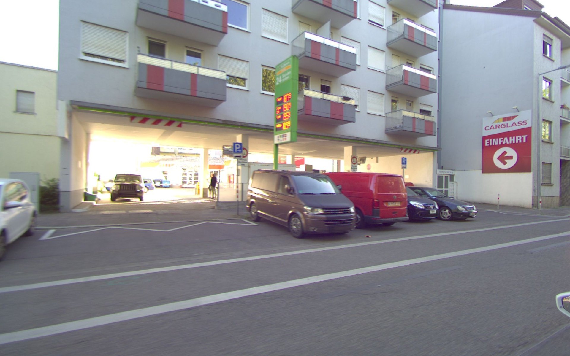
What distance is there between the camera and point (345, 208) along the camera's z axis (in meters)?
8.52

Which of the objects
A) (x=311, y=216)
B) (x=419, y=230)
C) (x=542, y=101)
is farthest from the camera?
(x=542, y=101)

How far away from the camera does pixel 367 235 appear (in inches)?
336

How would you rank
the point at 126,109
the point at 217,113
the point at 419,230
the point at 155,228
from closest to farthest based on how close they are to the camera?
the point at 155,228 < the point at 419,230 < the point at 126,109 < the point at 217,113

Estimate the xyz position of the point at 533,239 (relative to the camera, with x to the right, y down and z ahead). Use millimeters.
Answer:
(6637, 1547, 7869)

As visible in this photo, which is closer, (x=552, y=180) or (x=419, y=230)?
(x=419, y=230)

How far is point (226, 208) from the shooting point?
43.8 ft

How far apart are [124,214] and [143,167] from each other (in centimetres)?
4408

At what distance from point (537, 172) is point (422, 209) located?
14.4m

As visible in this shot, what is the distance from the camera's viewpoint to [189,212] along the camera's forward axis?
11.6 metres

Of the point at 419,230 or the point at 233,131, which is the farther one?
the point at 233,131

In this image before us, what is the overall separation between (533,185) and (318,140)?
49.5 feet

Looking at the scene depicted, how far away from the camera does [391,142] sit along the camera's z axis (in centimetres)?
1940

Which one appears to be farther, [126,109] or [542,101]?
[542,101]

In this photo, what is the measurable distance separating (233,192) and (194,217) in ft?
12.3

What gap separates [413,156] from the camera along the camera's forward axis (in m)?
23.6

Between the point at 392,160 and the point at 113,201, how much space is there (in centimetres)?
2105

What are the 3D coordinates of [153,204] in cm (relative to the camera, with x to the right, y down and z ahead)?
(-638, 113, 1399)

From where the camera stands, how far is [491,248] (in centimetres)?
683

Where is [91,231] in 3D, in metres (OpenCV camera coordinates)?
(-5.29, 1.34, 7.89)

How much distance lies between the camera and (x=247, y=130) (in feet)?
49.4

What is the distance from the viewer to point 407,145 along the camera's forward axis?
20.7 metres

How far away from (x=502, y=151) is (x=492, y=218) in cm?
1099
